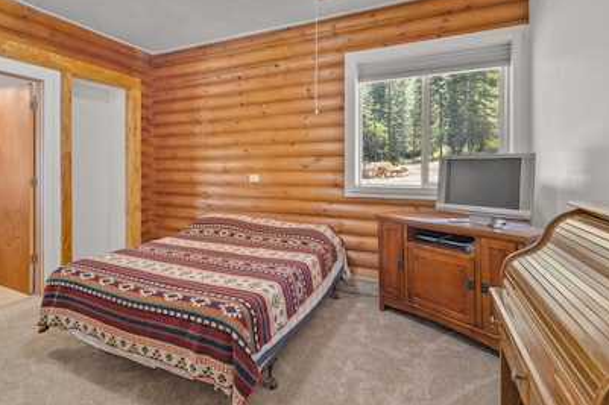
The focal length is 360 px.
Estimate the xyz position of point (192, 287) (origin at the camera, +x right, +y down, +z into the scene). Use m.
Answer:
(-0.68, 0.49, 2.10)

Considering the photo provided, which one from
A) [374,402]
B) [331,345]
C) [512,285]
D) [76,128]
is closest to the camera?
[512,285]

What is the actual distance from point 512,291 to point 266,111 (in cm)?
300

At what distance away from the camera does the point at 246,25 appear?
3.52 metres

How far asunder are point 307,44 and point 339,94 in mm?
631

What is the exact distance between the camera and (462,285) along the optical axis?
2.78 m

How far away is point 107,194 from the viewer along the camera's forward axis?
161 inches

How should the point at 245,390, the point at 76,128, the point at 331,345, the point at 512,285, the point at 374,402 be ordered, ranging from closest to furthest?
the point at 512,285 → the point at 245,390 → the point at 374,402 → the point at 331,345 → the point at 76,128

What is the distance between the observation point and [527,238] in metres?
2.47

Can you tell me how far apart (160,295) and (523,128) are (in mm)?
2893

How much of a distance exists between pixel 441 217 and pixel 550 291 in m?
2.00

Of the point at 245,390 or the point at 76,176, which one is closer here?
the point at 245,390

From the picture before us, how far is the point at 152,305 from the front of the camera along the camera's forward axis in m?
1.93

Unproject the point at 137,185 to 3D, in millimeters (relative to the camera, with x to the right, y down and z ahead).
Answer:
(-2074, -206, 4106)

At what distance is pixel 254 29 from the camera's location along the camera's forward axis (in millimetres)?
3662

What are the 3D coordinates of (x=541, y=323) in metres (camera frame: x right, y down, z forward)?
(0.56, 0.28, 1.05)

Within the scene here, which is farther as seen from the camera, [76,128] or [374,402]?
[76,128]

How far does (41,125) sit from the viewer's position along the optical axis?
2878 mm

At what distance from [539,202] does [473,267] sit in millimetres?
654

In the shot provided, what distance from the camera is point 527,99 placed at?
9.93ft

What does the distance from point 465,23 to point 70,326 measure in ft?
12.3

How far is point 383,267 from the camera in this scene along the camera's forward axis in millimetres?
3228

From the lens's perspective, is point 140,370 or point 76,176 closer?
point 140,370
